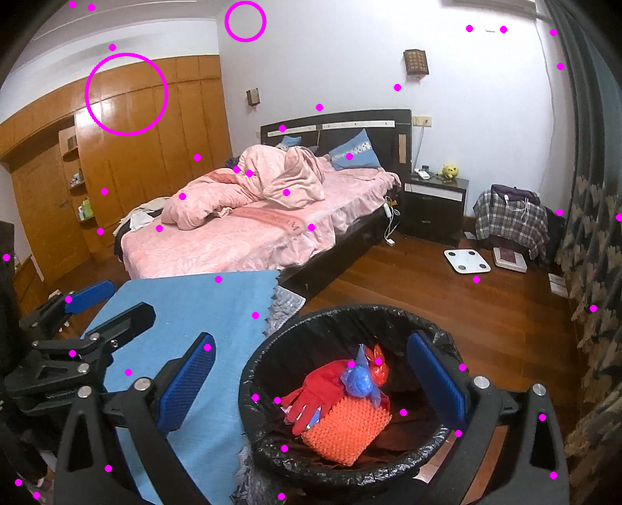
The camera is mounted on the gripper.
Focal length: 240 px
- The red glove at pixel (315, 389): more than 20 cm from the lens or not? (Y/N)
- Y.
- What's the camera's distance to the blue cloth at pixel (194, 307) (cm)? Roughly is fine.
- 54 cm.
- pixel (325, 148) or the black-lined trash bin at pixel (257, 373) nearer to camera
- The black-lined trash bin at pixel (257, 373).
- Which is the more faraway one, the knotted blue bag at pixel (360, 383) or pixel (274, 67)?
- Pixel (274, 67).
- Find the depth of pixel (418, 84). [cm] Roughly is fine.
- 143 cm.
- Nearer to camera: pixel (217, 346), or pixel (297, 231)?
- Pixel (217, 346).
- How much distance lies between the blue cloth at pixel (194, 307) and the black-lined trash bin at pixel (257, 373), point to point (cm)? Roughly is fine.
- 28 cm.
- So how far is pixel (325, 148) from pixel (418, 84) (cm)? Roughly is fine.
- 117 cm.
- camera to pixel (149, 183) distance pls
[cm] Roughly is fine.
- 256 cm.
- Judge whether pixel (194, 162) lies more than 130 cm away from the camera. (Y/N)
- Y.
